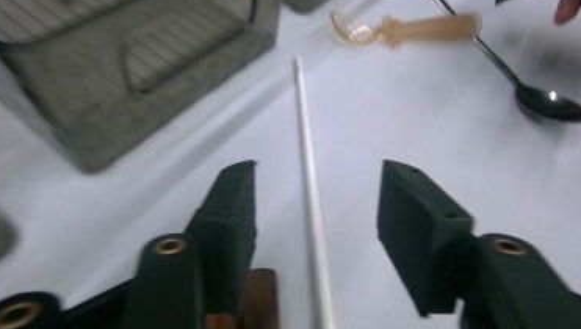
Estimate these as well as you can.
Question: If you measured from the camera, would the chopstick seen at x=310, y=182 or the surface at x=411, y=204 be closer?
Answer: The surface at x=411, y=204

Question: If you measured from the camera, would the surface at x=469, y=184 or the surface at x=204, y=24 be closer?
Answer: The surface at x=204, y=24

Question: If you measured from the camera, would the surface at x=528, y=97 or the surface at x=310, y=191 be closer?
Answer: The surface at x=310, y=191

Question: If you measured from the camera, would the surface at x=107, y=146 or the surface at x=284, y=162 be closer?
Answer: The surface at x=107, y=146

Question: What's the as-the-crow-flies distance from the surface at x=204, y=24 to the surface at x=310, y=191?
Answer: 98 millimetres

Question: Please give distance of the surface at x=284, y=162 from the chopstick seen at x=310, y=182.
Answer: 19 millimetres

